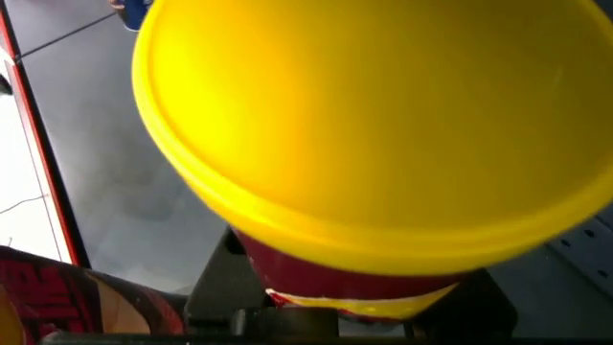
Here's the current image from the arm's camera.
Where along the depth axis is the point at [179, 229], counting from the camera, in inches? 9.9 in
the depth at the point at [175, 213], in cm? 25.9 cm
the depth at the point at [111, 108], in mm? 328 mm
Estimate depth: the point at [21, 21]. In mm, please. 434 mm
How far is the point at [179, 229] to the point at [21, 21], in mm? 427 mm
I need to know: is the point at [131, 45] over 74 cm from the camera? no
